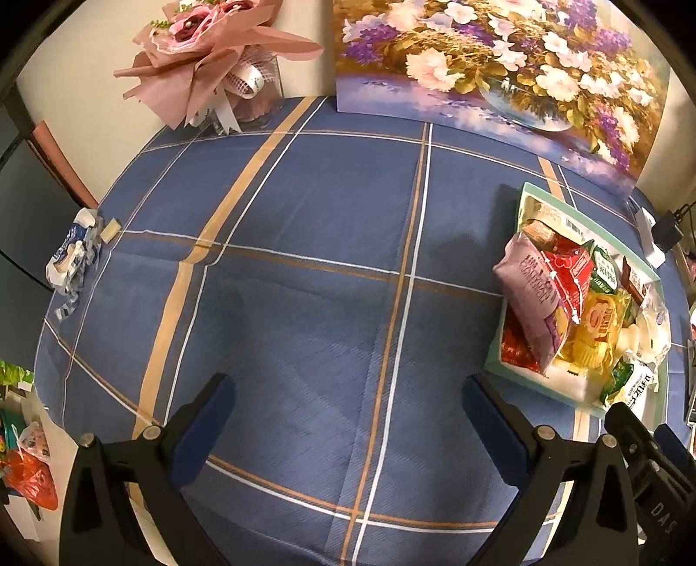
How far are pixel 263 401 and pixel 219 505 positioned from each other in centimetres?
11.3

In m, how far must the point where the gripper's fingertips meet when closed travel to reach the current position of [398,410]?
0.091

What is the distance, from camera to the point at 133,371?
8.45 inches

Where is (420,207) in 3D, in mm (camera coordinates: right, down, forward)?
(81, -99, 273)

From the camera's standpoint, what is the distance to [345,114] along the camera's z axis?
0.373 metres

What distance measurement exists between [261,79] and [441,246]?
1.065 feet

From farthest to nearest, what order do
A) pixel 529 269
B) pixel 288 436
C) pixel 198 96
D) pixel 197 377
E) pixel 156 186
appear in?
pixel 156 186 → pixel 198 96 → pixel 197 377 → pixel 288 436 → pixel 529 269

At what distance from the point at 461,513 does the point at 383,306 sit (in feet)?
0.643

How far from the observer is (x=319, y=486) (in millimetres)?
170

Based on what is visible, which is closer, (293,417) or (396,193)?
(293,417)

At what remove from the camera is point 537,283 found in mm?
157

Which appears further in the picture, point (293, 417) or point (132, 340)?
point (132, 340)

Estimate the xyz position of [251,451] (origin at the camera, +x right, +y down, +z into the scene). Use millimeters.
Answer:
(-79, 125, 183)

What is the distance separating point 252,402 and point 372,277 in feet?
0.499

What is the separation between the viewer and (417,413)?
0.190 m

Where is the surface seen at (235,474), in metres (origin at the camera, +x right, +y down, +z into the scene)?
(-0.093, 0.147, 0.174)

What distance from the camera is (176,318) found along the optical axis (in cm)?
23.8

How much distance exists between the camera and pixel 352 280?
0.242 metres

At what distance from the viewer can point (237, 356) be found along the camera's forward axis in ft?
0.715

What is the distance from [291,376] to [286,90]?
531 millimetres

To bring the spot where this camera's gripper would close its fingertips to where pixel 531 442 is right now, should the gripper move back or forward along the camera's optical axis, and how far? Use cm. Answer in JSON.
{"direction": "back", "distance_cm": 7.2}

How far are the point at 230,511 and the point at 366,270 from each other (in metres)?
0.255

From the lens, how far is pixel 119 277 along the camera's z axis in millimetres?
269

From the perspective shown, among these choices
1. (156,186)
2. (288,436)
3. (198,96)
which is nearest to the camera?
(288,436)

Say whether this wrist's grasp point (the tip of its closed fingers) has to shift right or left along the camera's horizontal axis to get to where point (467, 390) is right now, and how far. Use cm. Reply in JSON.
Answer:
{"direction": "right", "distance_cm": 5.1}

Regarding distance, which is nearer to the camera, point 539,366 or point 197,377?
point 539,366

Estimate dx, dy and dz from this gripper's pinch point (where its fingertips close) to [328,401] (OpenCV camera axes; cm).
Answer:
(-1.4, 4.6, 6.8)
